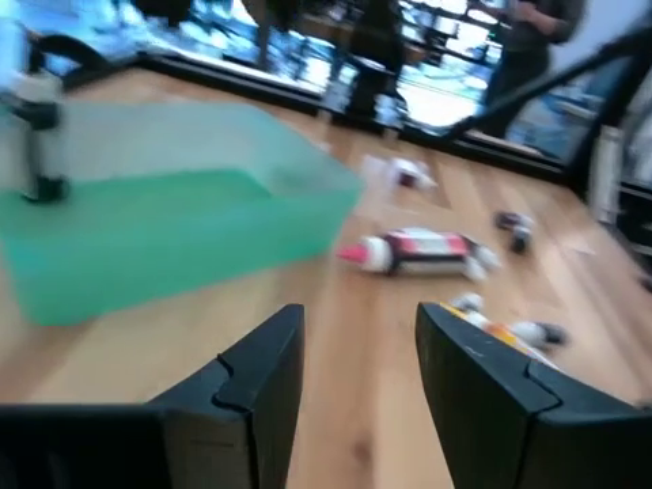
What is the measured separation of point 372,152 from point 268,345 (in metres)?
0.58

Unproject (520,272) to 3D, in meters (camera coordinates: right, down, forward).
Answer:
(0.197, 0.028, 0.444)

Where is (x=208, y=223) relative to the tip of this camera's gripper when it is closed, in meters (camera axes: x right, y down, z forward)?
(-0.083, -0.033, 0.166)

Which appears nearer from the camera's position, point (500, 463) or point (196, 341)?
point (500, 463)

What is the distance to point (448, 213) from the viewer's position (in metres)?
0.52

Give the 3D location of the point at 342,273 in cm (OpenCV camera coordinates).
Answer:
(1.4, 2.5, 37.0)

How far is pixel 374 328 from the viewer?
0.32 meters

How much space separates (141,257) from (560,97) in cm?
65.9

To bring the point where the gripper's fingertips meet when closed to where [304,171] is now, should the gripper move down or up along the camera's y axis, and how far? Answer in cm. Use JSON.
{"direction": "up", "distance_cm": 8.8}

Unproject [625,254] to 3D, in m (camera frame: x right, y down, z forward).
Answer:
(0.379, 0.013, 0.555)

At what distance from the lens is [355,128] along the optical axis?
0.71 m

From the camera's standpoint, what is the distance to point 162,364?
25.2cm

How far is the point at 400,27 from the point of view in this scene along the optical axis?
0.61 metres

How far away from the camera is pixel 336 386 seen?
0.880 ft

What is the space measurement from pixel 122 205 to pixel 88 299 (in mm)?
142

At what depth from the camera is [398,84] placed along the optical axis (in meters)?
0.68

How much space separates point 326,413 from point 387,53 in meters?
0.54

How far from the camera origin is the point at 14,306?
26.1cm

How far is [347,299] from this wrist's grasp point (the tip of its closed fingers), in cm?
23.3

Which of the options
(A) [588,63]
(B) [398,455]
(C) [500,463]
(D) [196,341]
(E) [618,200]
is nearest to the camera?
(C) [500,463]

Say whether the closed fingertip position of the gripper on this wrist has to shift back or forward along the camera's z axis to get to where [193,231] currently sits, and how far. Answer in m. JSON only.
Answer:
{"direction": "forward", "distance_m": 0.161}

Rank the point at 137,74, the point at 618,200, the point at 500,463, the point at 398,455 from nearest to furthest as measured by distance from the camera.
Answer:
the point at 500,463 < the point at 398,455 < the point at 137,74 < the point at 618,200

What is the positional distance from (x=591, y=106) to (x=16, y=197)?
742mm

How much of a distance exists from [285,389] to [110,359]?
0.673 feet

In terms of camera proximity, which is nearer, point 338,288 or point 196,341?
point 196,341

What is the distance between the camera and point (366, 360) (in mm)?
293

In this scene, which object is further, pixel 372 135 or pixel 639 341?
pixel 372 135
